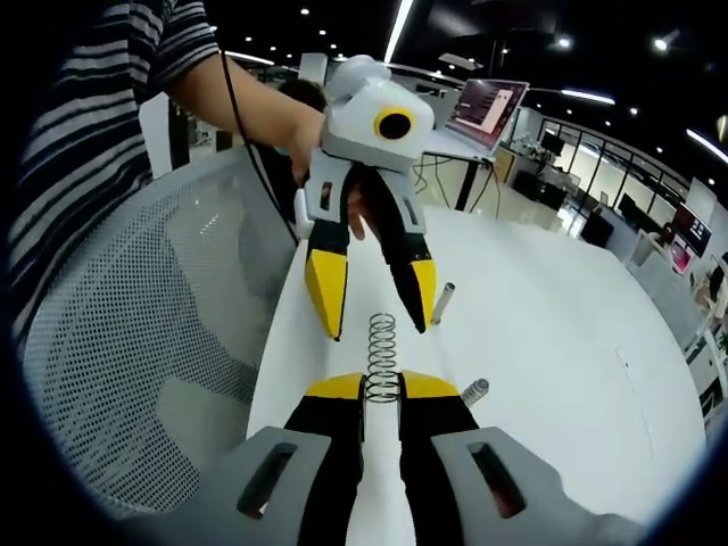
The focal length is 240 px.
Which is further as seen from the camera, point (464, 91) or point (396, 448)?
point (464, 91)

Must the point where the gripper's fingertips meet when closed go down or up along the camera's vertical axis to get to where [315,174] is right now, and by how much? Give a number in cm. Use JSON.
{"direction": "up", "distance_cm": 12.6}

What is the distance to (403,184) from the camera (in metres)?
0.183

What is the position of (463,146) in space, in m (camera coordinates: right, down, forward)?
(0.255, -0.351, 0.588)

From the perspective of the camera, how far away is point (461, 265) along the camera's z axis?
391 millimetres

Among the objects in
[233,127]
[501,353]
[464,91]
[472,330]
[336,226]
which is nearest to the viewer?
[336,226]

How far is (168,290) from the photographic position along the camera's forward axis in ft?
0.497

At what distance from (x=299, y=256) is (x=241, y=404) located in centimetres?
22.2

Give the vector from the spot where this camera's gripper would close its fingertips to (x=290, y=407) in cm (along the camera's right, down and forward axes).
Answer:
(-7.7, 5.9, 5.2)

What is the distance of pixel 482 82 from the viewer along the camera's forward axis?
0.543 metres

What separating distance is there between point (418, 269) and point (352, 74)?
5.80 inches

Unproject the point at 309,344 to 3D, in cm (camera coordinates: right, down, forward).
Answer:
(-6.6, 7.7, 23.4)

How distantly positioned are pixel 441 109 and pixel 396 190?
5.899m

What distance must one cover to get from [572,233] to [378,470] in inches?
181.04

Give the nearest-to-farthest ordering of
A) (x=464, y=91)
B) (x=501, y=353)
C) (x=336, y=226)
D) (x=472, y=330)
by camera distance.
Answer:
(x=336, y=226), (x=501, y=353), (x=472, y=330), (x=464, y=91)

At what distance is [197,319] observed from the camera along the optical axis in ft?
0.581

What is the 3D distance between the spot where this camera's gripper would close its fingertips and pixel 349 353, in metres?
0.114

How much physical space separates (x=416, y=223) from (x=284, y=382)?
18.0 cm

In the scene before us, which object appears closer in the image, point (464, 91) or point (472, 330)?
point (472, 330)

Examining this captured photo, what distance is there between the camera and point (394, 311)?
29.0 cm

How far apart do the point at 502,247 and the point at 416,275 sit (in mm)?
417

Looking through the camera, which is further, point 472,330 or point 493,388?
point 472,330

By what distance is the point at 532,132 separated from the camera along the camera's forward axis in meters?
4.049

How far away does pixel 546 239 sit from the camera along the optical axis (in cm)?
57.4

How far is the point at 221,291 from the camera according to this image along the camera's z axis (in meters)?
0.212

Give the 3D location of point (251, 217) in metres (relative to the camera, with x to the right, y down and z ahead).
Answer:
(-0.153, -0.065, 0.271)

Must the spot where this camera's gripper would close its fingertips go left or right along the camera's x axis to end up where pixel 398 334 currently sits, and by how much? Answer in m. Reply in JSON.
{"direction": "right", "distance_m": 0.024}
